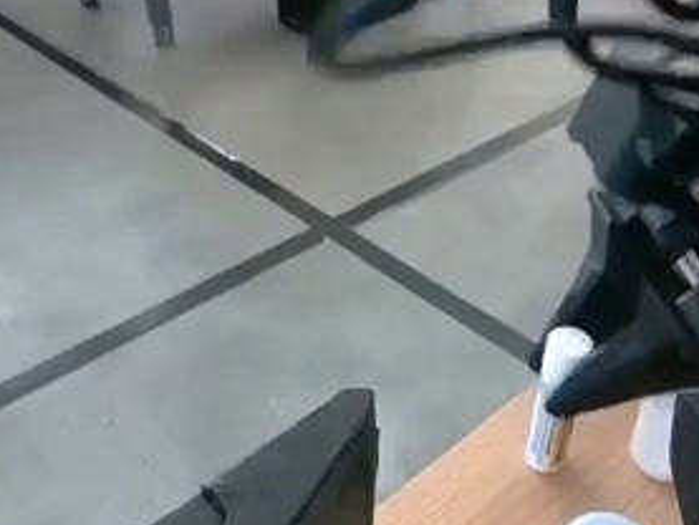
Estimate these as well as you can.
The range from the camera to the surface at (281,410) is 172.3 cm.
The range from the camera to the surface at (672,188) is 26.1 cm.
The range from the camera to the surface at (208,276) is 210.1 cm.
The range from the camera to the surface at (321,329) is 192.2 cm.
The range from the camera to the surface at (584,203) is 231.6 cm.
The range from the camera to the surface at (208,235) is 224.5 cm.
